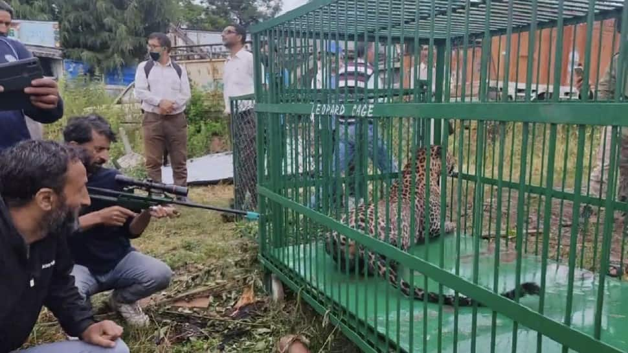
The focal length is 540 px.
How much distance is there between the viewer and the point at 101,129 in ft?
10.3

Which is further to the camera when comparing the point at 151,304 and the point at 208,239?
the point at 208,239

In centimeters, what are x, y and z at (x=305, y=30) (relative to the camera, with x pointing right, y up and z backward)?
(-5, 84, -312)

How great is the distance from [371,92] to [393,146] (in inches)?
13.2

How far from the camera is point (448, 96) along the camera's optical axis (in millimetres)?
2215

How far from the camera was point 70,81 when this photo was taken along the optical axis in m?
12.3

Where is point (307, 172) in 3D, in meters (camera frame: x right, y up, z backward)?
(-0.04, 0.02, -3.32)

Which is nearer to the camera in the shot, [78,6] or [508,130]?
[508,130]

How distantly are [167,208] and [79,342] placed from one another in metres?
1.05

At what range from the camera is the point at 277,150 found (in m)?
3.59

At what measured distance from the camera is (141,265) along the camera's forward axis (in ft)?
11.2

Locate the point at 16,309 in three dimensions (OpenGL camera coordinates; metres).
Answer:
(-1.17, -0.52, -2.12)

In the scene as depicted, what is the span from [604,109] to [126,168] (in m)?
6.84

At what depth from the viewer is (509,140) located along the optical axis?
4.60 meters

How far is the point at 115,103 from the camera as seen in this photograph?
1153 cm

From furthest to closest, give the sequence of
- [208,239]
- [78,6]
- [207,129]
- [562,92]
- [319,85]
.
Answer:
1. [78,6]
2. [207,129]
3. [208,239]
4. [562,92]
5. [319,85]

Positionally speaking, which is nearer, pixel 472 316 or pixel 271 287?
pixel 472 316

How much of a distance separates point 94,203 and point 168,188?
44 cm

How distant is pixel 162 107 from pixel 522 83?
379 cm

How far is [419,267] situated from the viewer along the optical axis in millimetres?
2266

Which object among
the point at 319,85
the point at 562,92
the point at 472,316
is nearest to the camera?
the point at 472,316

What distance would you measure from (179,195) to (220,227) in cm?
253

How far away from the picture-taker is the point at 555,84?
1599mm
